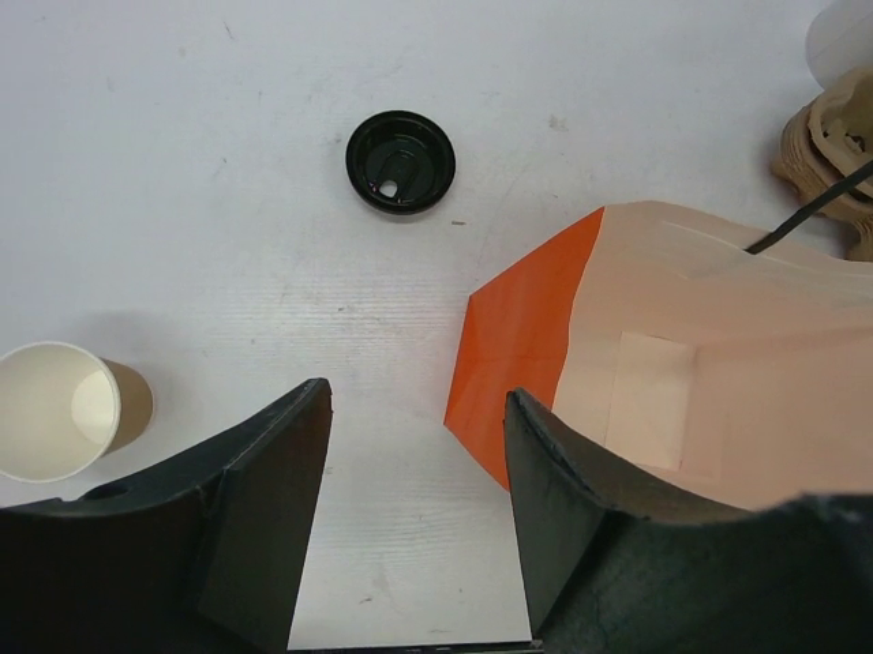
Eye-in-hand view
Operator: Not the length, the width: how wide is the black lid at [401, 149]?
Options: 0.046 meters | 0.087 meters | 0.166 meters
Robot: 0.087 meters
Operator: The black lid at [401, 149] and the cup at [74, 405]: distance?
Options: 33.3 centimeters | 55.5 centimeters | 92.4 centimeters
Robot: 33.3 centimeters
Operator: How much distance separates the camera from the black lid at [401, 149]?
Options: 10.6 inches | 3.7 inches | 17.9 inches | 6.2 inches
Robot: 17.9 inches
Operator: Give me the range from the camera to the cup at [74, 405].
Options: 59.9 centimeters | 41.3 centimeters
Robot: 41.3 centimeters
